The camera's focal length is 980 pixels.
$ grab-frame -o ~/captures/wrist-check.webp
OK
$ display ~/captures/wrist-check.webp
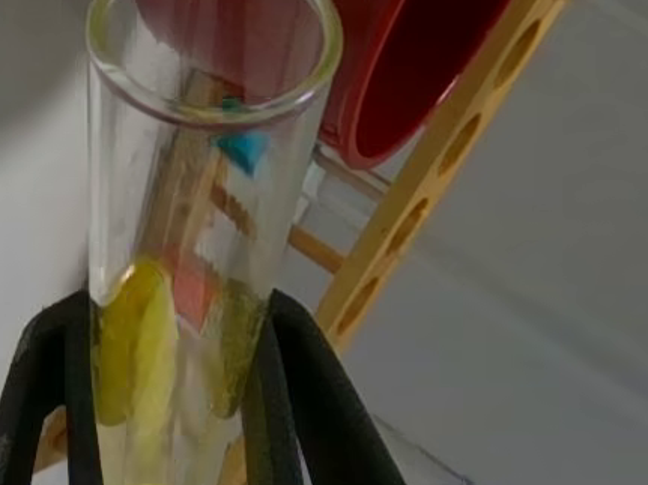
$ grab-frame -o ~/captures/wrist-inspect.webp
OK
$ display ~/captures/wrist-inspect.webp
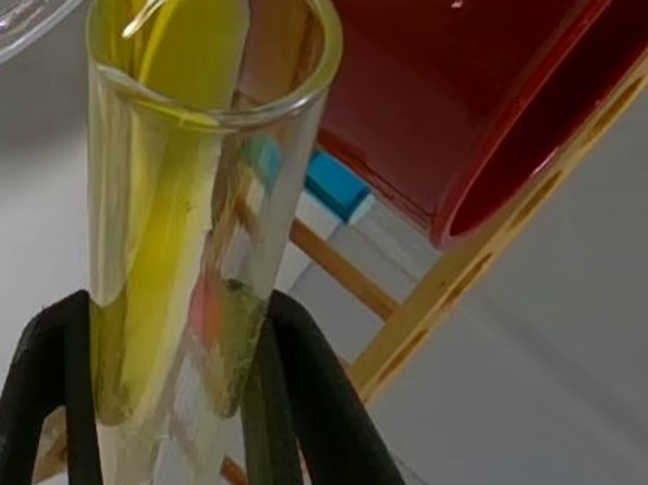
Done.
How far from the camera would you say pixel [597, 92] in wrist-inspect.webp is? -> ~229mm
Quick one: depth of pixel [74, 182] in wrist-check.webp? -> ~308mm
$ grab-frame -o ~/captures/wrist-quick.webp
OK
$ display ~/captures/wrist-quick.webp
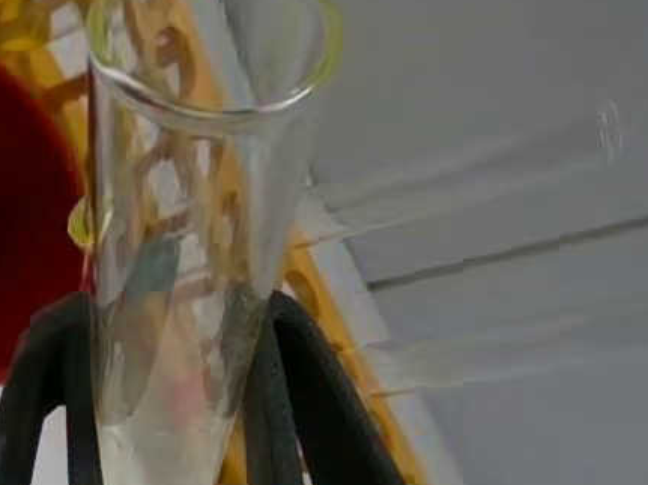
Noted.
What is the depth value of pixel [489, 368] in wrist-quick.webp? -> ~570mm
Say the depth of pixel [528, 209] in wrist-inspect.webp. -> ~304mm
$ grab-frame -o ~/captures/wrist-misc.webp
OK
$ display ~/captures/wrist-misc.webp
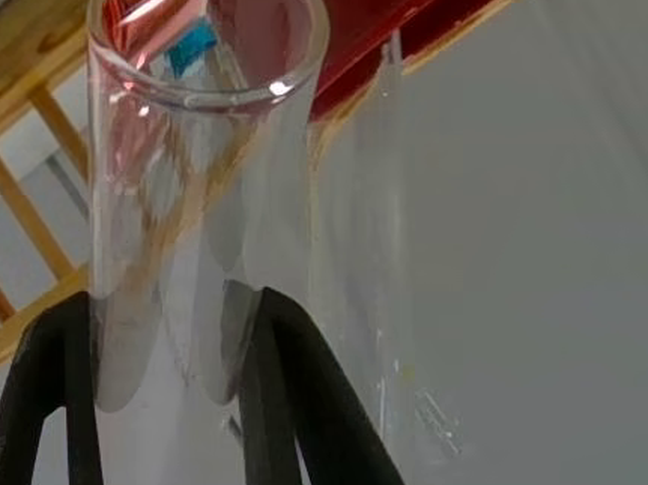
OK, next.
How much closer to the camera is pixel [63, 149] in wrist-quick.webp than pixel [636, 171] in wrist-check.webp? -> 270mm
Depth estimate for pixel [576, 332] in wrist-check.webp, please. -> ~520mm
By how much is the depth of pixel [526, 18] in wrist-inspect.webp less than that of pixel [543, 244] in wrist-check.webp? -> 366mm
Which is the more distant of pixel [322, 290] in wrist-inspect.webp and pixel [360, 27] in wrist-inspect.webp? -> pixel [322, 290] in wrist-inspect.webp
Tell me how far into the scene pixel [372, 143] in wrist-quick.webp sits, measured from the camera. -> ~525mm
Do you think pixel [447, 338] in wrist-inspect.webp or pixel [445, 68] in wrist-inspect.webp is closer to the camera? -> pixel [445, 68] in wrist-inspect.webp
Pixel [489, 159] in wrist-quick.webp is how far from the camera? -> ~511mm
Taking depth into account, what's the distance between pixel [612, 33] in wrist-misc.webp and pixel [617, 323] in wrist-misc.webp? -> ~131mm
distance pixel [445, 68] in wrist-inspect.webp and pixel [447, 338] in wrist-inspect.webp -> ~370mm
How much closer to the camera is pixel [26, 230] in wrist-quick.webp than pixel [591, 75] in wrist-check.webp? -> 266mm
